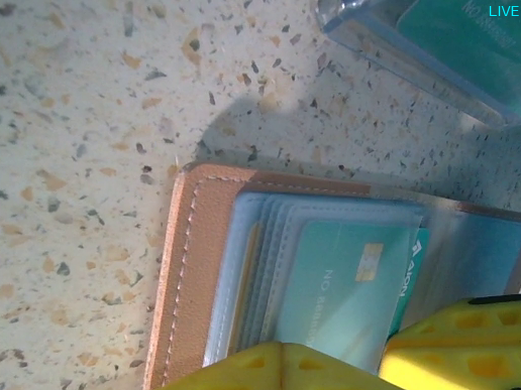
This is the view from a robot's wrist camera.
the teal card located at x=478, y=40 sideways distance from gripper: right 5.1 cm
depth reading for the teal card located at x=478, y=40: 10.2 cm
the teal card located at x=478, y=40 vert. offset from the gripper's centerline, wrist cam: up 6.9 cm
